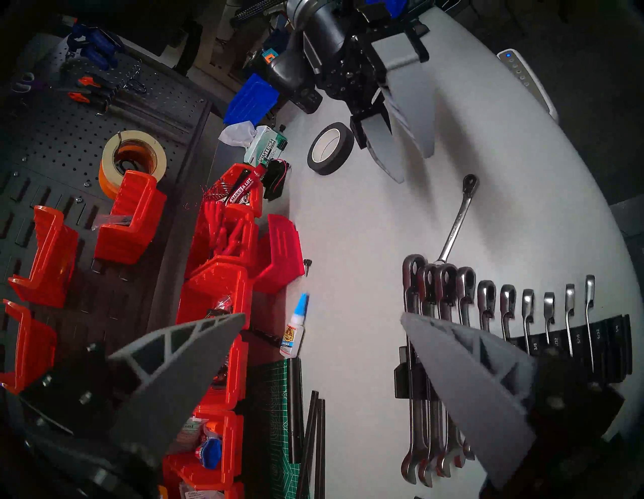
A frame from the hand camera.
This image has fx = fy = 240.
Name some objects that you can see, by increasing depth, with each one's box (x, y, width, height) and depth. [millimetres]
metal ratcheting wrench: [544, 292, 11, 54], 183 mm
metal ratcheting wrench: [522, 289, 13, 66], 194 mm
metal ratcheting wrench: [500, 284, 16, 58], 207 mm
metal ratcheting wrench: [477, 280, 19, 52], 219 mm
metal ratcheting wrench: [434, 263, 31, 214], 252 mm
red plastic bin: [164, 410, 80, 80], 278 mm
metal ratcheting wrench: [401, 254, 27, 230], 278 mm
red plastic bin: [195, 335, 54, 80], 309 mm
red plastic bin: [94, 170, 73, 95], 371 mm
glue bottle: [280, 293, 29, 65], 394 mm
red plastic bin: [252, 214, 53, 80], 424 mm
beige masking tape roll: [101, 130, 66, 61], 428 mm
red plastic bin: [176, 262, 77, 67], 452 mm
black tape roll: [307, 122, 47, 53], 475 mm
red plastic bin: [184, 202, 74, 77], 485 mm
red plastic bin: [221, 163, 42, 55], 487 mm

